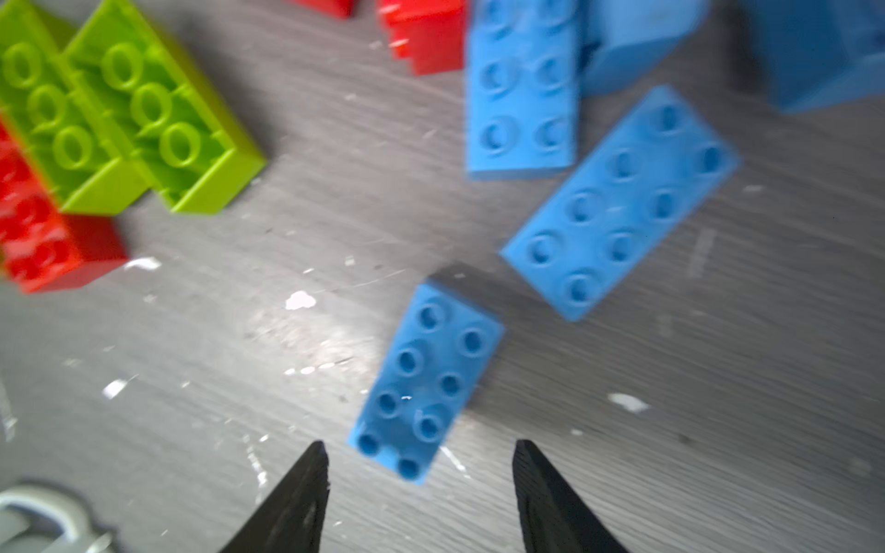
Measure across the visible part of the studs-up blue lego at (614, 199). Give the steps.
Real span ≈ 3.1 cm
Edge pixels: (580, 166), (657, 242)
Span in pixels = √((657 − 580)² + (242 − 166)²) = 108 px
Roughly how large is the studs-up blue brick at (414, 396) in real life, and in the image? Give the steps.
Real span ≈ 6.1 cm
Edge pixels: (379, 462), (465, 301)
Span in pixels = √((465 − 379)² + (462 − 301)²) = 183 px
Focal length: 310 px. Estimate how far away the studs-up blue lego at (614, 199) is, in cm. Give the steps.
Distance from the camera = focal length × real span / span in pixels = 310 × 3.1 / 108 = 8.9 cm
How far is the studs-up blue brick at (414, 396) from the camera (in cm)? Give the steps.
Distance from the camera = focal length × real span / span in pixels = 310 × 6.1 / 183 = 10.3 cm
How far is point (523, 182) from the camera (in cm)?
11.4
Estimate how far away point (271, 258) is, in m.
0.130
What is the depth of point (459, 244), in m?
0.120
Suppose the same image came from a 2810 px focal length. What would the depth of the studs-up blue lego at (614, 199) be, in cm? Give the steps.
Distance from the camera = focal length × real span / span in pixels = 2810 × 3.1 / 108 = 80.7 cm
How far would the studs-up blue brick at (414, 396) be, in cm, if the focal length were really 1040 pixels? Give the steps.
Distance from the camera = focal length × real span / span in pixels = 1040 × 6.1 / 183 = 34.7 cm
